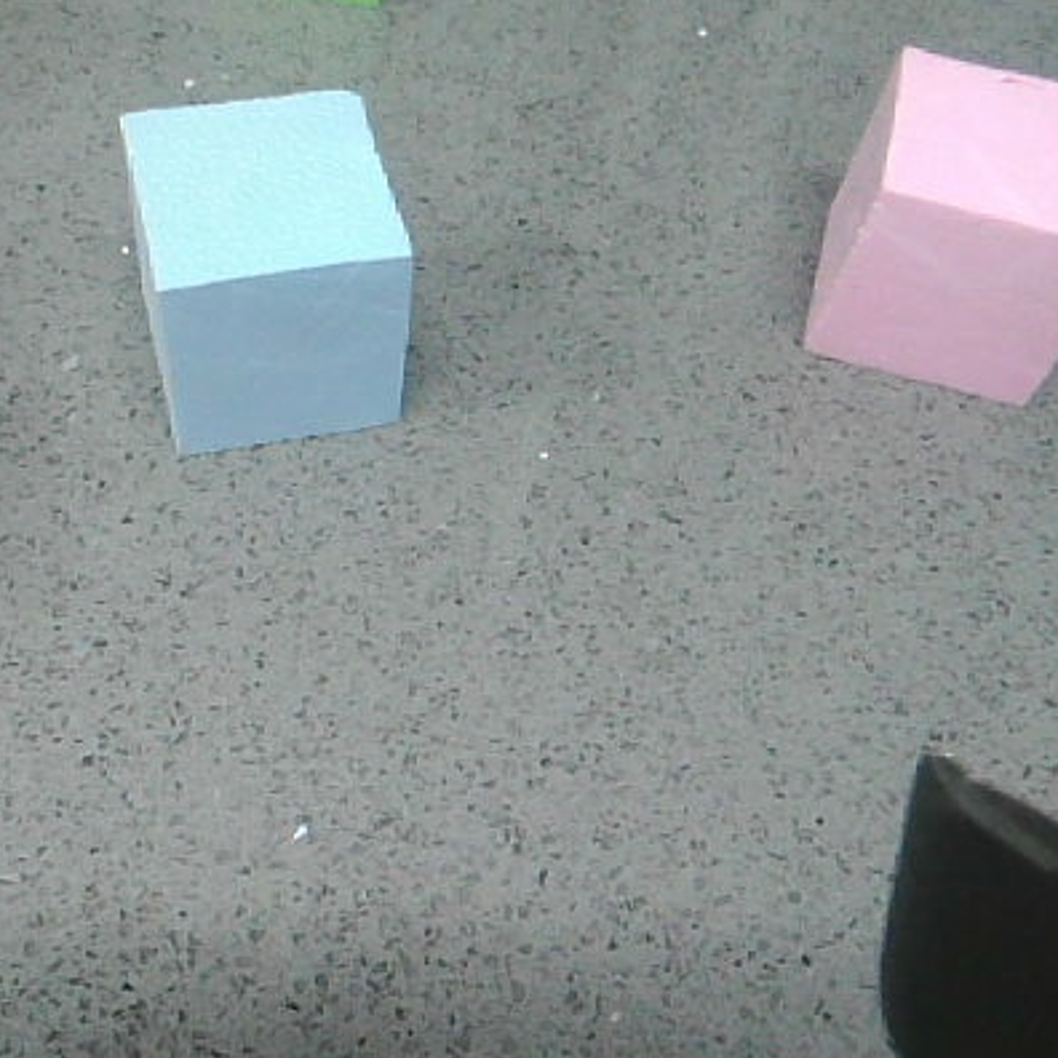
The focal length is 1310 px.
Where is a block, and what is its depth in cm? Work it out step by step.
Position in the image: (981, 231)
Edges: (946, 382), (1022, 76)
Apparent size = √((1022 − 946)² + (382 − 76)²) = 315 px
Physical size ≈ 8.0 cm
Distance from the camera = focal length × physical size / apparent size = 1310 × 8.0 / 315 = 33.3 cm
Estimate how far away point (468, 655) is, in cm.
31.2
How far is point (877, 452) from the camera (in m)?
0.35
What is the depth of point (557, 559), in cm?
32.9
